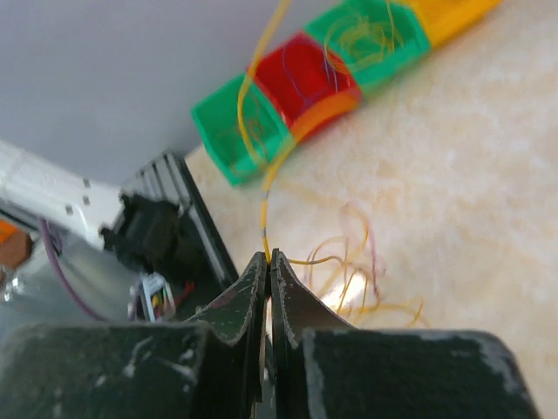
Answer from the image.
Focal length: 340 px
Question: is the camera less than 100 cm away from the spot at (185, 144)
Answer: Yes

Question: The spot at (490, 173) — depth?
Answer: 39 cm

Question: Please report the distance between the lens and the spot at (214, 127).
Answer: 60 cm

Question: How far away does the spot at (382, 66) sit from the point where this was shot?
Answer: 50 cm

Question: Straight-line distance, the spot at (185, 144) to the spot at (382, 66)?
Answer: 42 cm

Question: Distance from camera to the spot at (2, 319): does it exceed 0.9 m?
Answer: No

